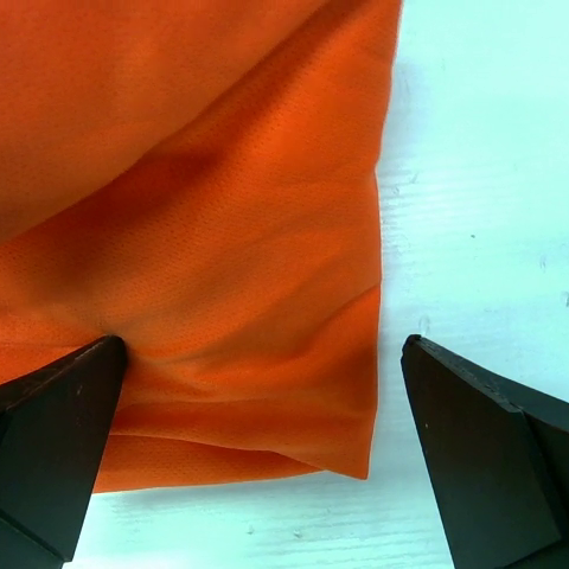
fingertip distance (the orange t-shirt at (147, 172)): 64 millimeters.
